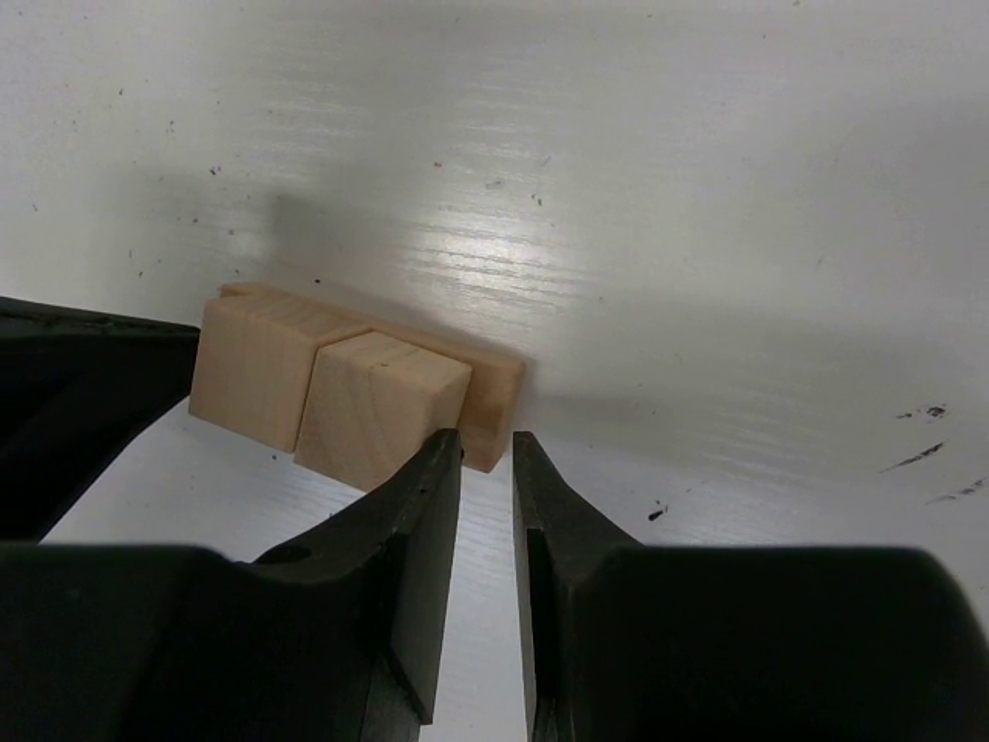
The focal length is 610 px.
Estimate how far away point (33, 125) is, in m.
0.192
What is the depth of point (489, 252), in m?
0.167
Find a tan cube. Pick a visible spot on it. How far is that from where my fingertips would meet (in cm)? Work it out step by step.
Where the fingertips would meet: at (484, 444), depth ≈ 14.9 cm
Tan cube: at (382, 393), depth ≈ 13.4 cm
Forward = object depth - fingertip depth = 13.4 - 14.9 = -1.5 cm
Right of the fingertips ≈ -2.2 cm
Down from the fingertips ≈ -1.3 cm
Total distance = √(forward² + right² + down²) = √((-1.5)² + (-2.2)² + (-1.3)²) = 3.0 cm
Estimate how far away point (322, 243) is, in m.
0.178
